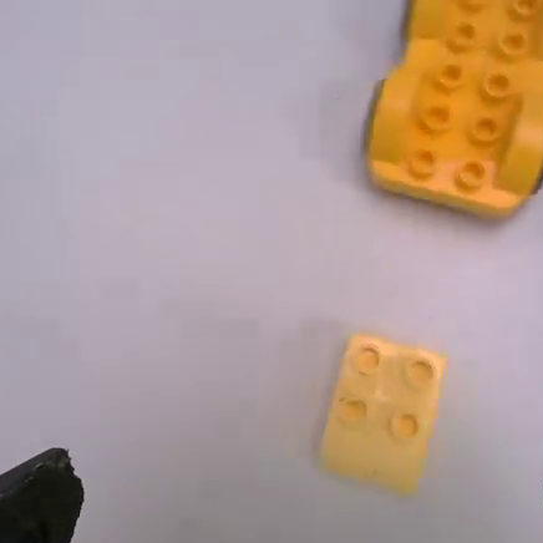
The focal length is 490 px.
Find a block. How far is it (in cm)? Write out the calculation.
Location: (382, 412)
Edges: (365, 481), (399, 343)
Size in pixels = √((399 - 365)² + (481 - 343)²) = 142 px
Actual size ≈ 4.5 cm
Distance from the camera = focal length × actual size / size in pixels = 490 × 4.5 / 142 = 15.5 cm
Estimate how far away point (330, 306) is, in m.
0.178
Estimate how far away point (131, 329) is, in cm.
18.8
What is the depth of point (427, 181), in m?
0.161
